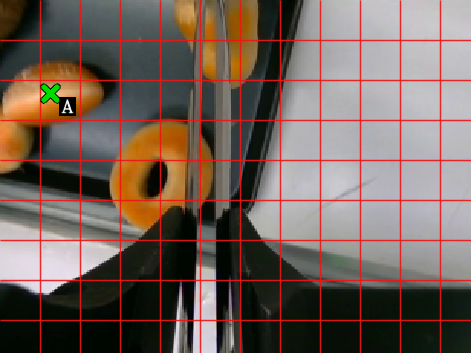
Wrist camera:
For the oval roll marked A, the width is 4.9 cm.
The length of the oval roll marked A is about 7.9 cm.
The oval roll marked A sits 30.5 cm from the camera.
